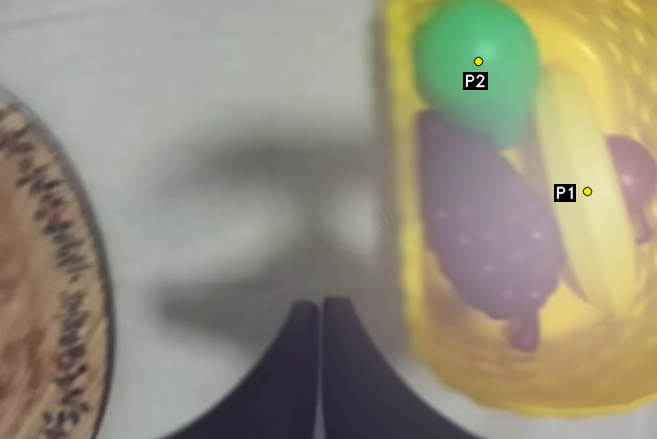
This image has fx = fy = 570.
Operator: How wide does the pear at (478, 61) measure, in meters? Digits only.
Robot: 0.067
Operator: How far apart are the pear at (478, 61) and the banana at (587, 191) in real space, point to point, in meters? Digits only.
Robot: 0.081
